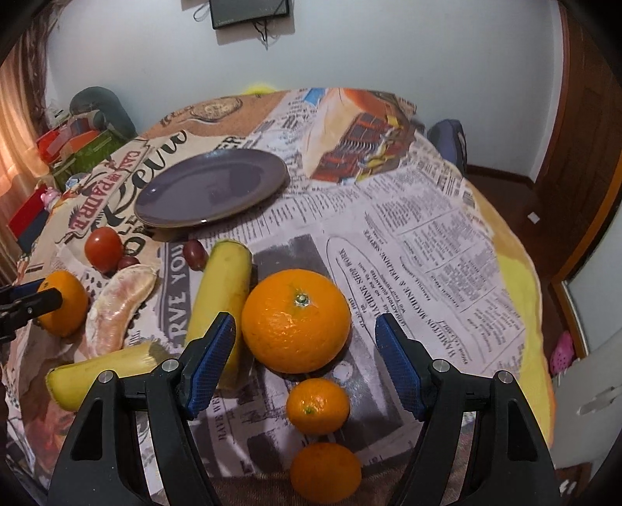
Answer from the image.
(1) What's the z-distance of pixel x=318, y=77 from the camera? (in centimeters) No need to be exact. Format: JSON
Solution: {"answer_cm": 101}
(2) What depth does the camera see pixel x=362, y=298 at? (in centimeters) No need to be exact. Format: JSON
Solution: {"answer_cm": 17}
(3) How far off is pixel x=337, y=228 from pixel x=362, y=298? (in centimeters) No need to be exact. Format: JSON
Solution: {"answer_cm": 7}
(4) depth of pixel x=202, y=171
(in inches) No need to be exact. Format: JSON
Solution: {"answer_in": 12}
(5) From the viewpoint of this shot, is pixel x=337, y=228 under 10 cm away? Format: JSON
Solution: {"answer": false}
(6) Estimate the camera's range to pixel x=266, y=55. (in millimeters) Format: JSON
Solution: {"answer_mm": 915}
